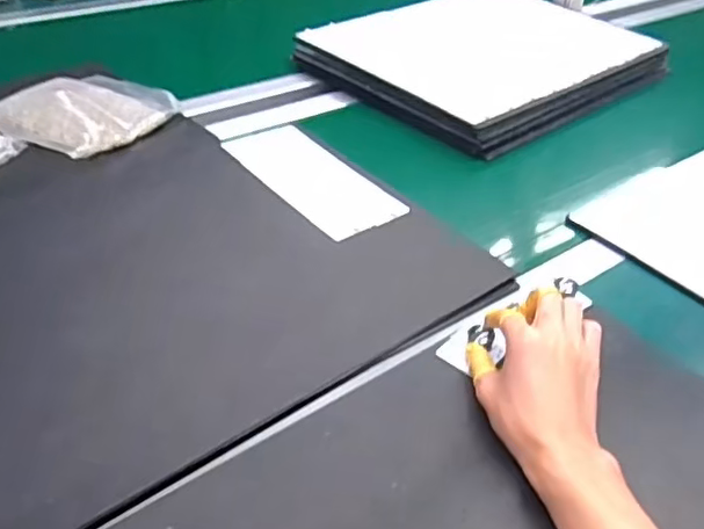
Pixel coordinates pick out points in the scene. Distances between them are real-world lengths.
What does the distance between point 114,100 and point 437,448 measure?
0.61 metres

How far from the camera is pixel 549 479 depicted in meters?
0.42

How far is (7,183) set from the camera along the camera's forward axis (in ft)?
2.40

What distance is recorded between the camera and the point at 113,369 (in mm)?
545

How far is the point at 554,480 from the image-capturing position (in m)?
0.41

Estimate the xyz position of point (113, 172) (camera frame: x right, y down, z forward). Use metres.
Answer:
(-0.255, -0.099, 0.755)

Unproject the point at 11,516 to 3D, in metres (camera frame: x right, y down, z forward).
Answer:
(-0.206, 0.154, 0.428)

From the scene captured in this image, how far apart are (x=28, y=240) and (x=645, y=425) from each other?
57.1cm

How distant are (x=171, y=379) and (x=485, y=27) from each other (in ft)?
2.71

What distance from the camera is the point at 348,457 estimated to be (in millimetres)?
472

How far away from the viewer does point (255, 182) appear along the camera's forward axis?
28.87 inches

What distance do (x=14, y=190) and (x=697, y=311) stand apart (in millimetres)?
680

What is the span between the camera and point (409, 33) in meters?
1.05

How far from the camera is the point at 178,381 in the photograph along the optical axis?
0.54 m

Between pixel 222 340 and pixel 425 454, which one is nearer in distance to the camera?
pixel 425 454

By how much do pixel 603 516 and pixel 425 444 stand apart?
13.7 cm

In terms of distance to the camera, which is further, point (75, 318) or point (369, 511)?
point (75, 318)

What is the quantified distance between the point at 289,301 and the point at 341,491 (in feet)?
0.67

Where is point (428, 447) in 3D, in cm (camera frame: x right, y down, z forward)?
(5.5, 13.1, 48.0)

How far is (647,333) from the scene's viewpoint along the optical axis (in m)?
0.57

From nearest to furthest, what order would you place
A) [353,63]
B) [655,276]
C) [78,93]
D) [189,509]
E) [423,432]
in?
[189,509] < [423,432] < [655,276] < [78,93] < [353,63]

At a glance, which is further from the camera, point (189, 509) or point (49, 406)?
point (49, 406)

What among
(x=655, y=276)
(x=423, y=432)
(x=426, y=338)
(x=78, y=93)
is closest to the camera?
(x=423, y=432)
